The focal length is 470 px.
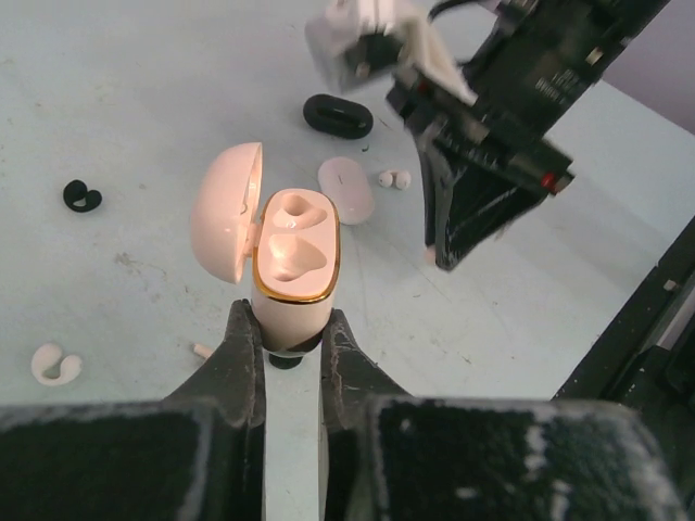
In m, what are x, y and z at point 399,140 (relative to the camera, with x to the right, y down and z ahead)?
(0.049, -0.117, 0.460)

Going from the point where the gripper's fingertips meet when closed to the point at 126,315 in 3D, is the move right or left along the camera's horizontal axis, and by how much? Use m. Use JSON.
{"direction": "left", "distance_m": 0.130}

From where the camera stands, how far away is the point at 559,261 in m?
0.414

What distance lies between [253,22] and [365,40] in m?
0.399

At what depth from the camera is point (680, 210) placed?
493mm

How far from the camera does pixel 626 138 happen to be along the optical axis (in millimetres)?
549

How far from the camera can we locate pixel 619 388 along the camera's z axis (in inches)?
14.03

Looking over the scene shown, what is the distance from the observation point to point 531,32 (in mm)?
232

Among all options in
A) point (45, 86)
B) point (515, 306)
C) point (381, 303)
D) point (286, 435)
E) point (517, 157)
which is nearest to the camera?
point (517, 157)

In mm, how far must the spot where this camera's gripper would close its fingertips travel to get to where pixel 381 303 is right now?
203

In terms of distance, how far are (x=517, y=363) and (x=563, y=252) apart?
12.9 cm

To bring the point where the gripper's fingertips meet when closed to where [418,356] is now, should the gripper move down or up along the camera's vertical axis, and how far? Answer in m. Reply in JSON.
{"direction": "down", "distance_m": 0.049}

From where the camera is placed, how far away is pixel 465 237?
0.303 metres

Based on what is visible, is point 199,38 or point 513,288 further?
point 199,38

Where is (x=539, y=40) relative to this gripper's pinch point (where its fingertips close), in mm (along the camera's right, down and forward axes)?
(107, -123, 82)

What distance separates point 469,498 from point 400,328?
311 millimetres

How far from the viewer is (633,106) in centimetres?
59.3

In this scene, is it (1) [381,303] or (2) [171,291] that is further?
(1) [381,303]

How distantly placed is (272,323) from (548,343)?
0.300 metres

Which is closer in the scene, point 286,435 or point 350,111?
point 286,435

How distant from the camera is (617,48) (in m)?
0.236

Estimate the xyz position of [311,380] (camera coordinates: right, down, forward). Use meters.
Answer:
(-0.024, 0.078, 0.301)

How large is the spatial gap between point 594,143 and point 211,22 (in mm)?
445

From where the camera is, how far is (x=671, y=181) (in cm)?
51.8

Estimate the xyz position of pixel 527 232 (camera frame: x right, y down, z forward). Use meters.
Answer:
(0.157, -0.024, 0.425)

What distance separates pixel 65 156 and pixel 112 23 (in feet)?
0.675

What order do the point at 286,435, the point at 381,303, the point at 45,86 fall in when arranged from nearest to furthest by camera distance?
the point at 286,435
the point at 381,303
the point at 45,86
